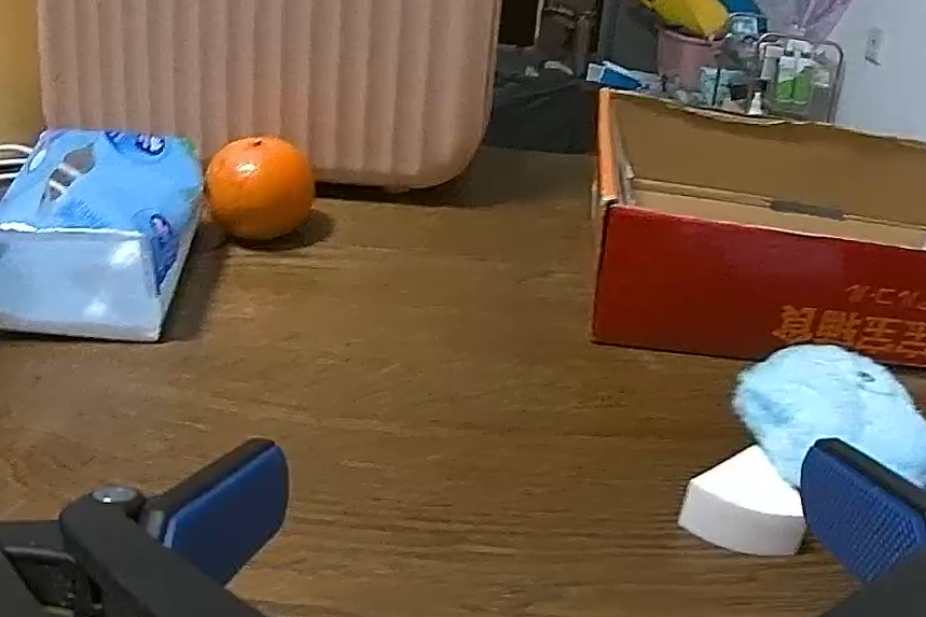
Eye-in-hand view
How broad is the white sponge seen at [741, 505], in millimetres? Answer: about 34 mm
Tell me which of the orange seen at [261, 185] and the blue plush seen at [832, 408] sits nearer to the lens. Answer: the blue plush
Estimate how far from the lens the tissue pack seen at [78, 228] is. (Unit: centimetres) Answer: about 30.3 cm
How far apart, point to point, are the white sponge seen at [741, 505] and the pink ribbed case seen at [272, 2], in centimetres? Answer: about 37.4 cm
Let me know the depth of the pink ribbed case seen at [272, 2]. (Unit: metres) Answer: about 0.442 m
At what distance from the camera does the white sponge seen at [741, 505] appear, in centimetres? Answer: about 25.6 cm
